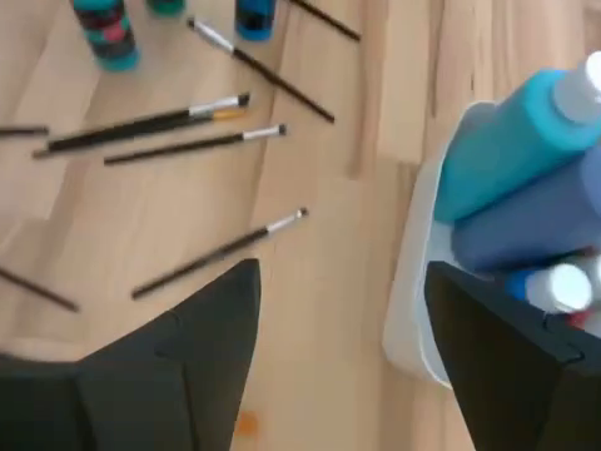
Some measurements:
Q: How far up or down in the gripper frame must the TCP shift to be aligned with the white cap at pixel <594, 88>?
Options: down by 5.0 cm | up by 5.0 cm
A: up by 5.0 cm
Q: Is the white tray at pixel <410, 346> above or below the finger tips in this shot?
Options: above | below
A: below
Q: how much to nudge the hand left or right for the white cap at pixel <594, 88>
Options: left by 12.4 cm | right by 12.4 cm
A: right by 12.4 cm
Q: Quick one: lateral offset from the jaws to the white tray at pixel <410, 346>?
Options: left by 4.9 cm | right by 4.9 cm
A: right by 4.9 cm
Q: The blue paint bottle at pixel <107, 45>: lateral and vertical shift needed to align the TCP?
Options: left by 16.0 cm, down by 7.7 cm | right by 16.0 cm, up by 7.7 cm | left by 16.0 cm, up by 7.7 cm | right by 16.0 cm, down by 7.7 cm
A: left by 16.0 cm, up by 7.7 cm
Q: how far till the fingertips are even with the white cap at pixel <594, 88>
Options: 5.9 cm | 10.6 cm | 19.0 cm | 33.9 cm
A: 10.6 cm
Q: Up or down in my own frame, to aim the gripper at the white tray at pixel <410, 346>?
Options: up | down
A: down
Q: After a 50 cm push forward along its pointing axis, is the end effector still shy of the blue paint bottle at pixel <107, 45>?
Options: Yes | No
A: No
